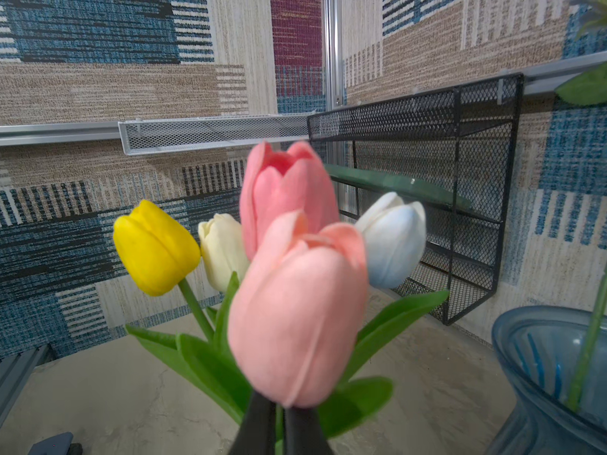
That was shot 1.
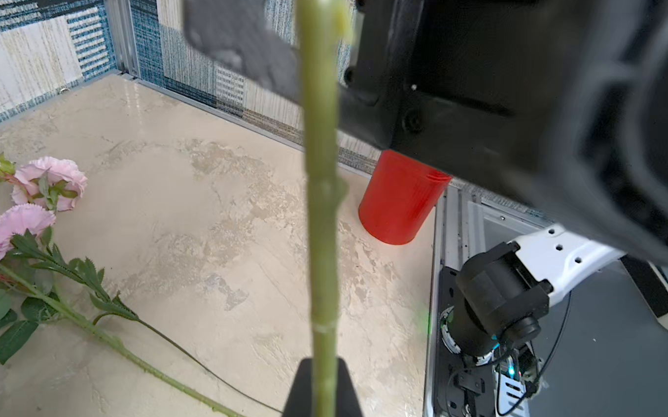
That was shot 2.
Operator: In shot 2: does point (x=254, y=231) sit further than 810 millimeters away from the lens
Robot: Nope.
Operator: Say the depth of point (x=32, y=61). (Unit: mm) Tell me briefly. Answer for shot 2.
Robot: I'd estimate 554 millimeters.
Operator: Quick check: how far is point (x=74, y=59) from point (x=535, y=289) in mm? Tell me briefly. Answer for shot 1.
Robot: Around 836 millimeters, point to point.
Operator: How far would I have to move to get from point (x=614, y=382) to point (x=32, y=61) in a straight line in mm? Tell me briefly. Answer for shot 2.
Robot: I'd say 1026 millimeters.
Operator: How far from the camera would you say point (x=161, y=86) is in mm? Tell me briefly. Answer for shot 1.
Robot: Its depth is about 493 millimeters.
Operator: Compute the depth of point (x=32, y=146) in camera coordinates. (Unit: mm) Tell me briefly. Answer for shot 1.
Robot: Point (x=32, y=146) sits about 414 millimeters away.
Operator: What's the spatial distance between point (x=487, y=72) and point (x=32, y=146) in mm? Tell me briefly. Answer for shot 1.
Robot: Roughly 763 millimeters in a straight line.
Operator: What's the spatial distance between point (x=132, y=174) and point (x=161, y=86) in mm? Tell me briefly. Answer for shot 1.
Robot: About 179 millimeters apart.
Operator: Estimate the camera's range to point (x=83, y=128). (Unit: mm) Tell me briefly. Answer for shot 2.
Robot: It's 555 millimeters away.
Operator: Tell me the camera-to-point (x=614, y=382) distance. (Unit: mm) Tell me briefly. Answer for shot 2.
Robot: That's 476 millimeters.
